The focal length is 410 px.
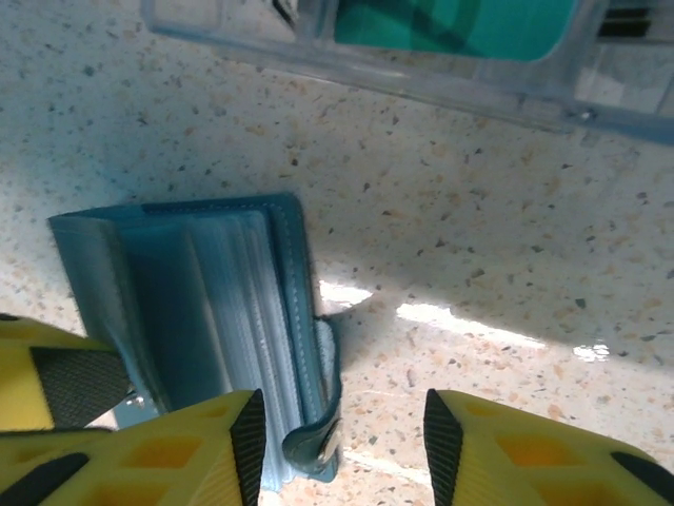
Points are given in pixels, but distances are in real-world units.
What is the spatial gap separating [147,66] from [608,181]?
0.425 ft

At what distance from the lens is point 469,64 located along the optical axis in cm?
9.5

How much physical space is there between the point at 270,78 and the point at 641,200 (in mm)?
96

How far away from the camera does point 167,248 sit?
112mm

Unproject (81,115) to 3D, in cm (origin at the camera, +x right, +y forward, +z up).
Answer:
(-8.7, 13.8, 4.8)

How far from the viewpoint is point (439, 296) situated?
11.6cm

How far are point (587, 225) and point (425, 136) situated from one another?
44 millimetres

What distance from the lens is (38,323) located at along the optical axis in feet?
0.397

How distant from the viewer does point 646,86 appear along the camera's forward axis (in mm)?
85

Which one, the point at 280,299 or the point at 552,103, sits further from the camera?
the point at 280,299

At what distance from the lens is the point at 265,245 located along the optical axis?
0.391ft

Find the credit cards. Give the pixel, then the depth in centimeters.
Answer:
(453, 26), 8.7 centimeters

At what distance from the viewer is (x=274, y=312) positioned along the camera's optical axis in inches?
4.90

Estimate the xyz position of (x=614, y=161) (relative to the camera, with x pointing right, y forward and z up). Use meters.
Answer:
(0.062, 0.091, 0.021)

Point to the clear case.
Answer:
[421,79]

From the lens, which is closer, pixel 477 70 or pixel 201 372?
pixel 477 70

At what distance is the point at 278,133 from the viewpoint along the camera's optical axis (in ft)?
0.382

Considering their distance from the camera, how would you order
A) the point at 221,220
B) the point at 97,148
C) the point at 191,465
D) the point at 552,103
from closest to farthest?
the point at 191,465 < the point at 552,103 < the point at 221,220 < the point at 97,148
